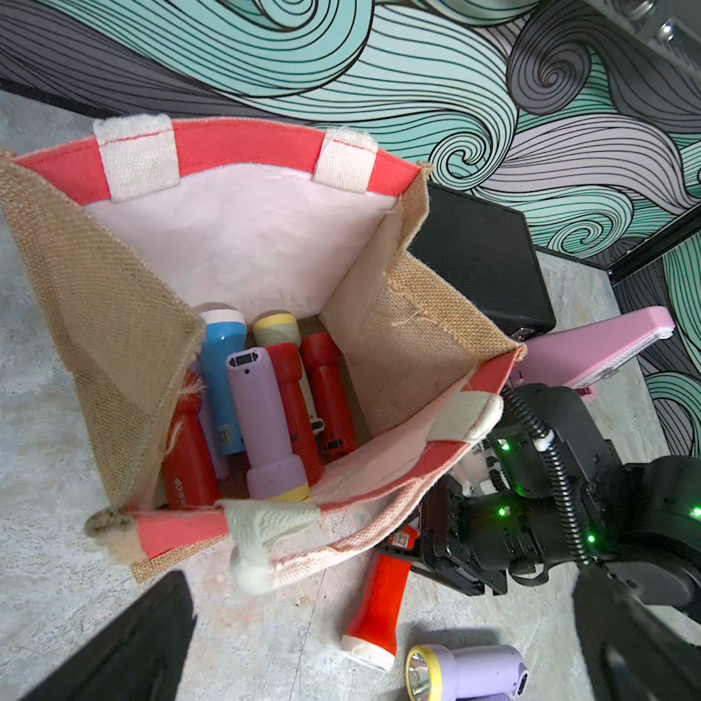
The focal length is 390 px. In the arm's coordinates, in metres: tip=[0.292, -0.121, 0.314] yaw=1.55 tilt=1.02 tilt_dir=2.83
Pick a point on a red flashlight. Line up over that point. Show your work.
Red flashlight: at (320, 354)
Spot straight below the gripper: (234, 578)
Offset right in the image ≈ 0.048 m
Offset up in the image ≈ 0.192 m
Image right, in the arm's axes = (cos(yaw), sin(yaw)) = (cos(1.55), sin(1.55)) = (0.021, 1.000)
Image up, in the arm's axes = (-sin(yaw), cos(yaw)) = (-1.000, 0.021)
Move = offset right × image right + offset up × image up = 0.048 × (0.021, 1.000) + 0.192 × (-1.000, 0.021) = (-0.191, 0.052) m
Goal = tip + move = (0.292, -0.121) + (-0.191, 0.052) = (0.101, -0.069) m
Distance to move = √((-0.191)² + 0.052²) = 0.198 m
Lined up before moving (within 0.02 m)? 0.198 ≥ 0.02, so no
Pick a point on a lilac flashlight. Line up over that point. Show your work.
Lilac flashlight: at (472, 673)
Spot straight below the gripper: (234, 578)
Offset right in the image ≈ 0.222 m
Offset up in the image ≈ -0.073 m
Image right, in the arm's axes = (cos(yaw), sin(yaw)) = (cos(1.55), sin(1.55)) = (0.021, 1.000)
Image up, in the arm's axes = (-sin(yaw), cos(yaw)) = (-1.000, 0.021)
Move = offset right × image right + offset up × image up = 0.222 × (0.021, 1.000) + (-0.073) × (-1.000, 0.021) = (0.078, 0.220) m
Goal = tip + move = (0.292, -0.121) + (0.078, 0.220) = (0.370, 0.099) m
Distance to move = √(0.078² + 0.220²) = 0.233 m
Lined up before moving (within 0.02 m)? 0.233 ≥ 0.02, so no
